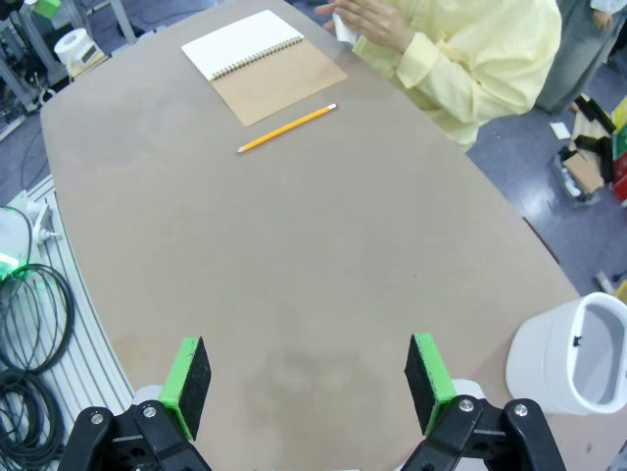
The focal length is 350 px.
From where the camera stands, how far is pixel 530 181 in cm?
158.6

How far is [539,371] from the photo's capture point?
32.7 cm

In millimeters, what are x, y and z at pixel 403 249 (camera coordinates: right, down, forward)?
(118, 6, 467)

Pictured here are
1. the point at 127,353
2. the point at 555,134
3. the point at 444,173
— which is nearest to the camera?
the point at 127,353

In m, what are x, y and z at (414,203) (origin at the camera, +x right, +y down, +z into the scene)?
(0.143, -0.059, 0.493)

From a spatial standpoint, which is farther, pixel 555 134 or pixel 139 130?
pixel 555 134

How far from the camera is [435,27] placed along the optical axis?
530mm

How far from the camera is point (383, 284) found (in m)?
0.450

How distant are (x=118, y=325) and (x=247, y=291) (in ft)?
0.616

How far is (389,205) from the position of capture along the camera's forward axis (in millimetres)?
491

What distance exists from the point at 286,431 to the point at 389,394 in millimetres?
131

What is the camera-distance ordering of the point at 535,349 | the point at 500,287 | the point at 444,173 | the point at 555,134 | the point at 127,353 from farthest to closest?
the point at 555,134, the point at 444,173, the point at 500,287, the point at 127,353, the point at 535,349

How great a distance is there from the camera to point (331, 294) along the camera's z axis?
17.47 inches

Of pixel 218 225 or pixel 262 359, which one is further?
pixel 218 225

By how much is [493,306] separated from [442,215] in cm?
14.8

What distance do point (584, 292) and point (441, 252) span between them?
1491 mm

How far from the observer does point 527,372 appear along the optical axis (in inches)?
13.83

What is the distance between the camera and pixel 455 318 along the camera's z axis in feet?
1.425

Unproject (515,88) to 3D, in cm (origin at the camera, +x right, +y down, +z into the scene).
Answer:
(33.6, -26.1, 48.8)

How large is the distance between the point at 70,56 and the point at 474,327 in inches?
78.81

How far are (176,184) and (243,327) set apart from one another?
235 mm

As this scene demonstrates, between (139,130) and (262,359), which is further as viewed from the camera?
(139,130)

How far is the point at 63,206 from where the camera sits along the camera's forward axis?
0.485 metres
